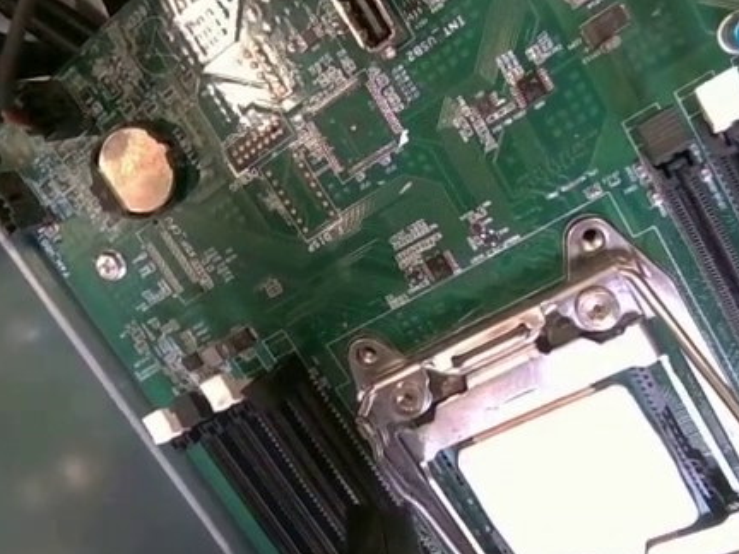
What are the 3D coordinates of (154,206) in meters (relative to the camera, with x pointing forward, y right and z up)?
(0.157, -0.050, 0.017)

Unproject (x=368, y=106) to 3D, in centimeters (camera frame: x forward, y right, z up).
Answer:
(14.5, 0.0, 3.5)

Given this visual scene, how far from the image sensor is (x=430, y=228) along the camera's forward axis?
0.150 metres

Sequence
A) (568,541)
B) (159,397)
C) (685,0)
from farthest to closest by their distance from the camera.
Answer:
(159,397) → (568,541) → (685,0)

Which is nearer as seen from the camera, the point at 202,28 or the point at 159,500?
the point at 202,28

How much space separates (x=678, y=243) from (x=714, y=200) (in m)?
0.010

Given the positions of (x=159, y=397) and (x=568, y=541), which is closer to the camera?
(x=568, y=541)

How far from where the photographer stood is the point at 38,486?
0.140m

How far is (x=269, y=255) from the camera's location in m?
0.160

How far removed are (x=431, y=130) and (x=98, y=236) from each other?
8.8cm

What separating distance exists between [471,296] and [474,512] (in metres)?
0.055

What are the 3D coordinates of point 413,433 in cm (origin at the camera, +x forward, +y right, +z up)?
(15.6, 1.0, -3.7)

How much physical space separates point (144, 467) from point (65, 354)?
3.6 cm

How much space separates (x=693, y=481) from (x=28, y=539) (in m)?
0.143

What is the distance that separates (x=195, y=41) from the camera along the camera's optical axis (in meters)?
0.149

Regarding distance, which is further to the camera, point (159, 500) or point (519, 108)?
point (159, 500)

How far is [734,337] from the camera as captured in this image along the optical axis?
0.459ft

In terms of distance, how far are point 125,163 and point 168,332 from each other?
44mm

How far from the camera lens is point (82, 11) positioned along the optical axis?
16.9cm

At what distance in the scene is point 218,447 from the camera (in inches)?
6.77

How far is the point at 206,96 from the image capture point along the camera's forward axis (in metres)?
0.152

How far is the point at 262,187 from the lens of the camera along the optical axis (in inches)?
6.11

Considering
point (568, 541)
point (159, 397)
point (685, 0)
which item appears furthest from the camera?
point (159, 397)
